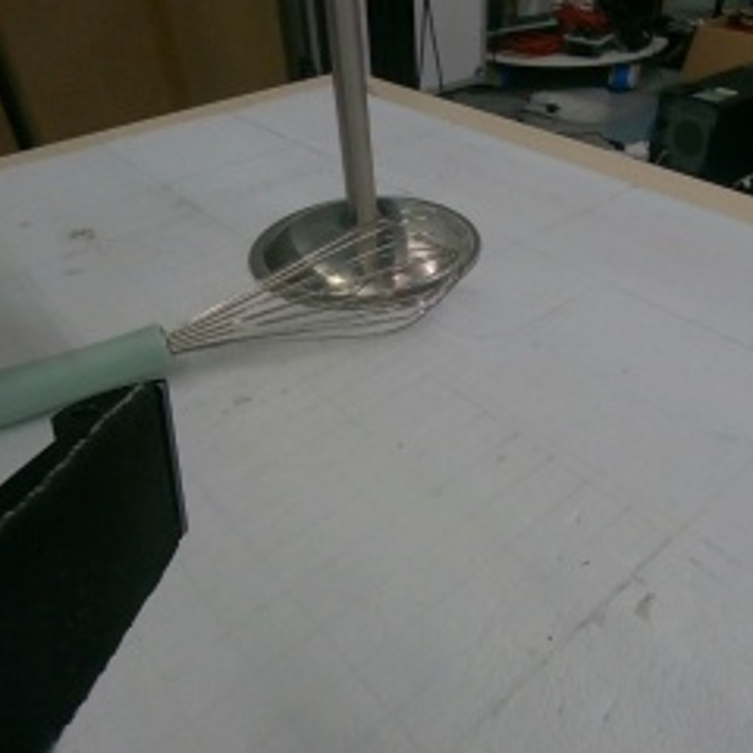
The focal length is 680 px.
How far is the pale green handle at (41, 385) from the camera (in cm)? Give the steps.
Real size ≈ 2.5 cm
Edge pixels: (33, 360), (49, 411)
Size in pixels = √((49 - 33)² + (411 - 360)²) = 53 px
Depth = focal length · real size / size in pixels = 680 · 2.5 / 53 = 32.1 cm
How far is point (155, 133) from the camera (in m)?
0.631
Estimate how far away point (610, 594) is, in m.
0.235
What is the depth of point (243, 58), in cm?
197.1
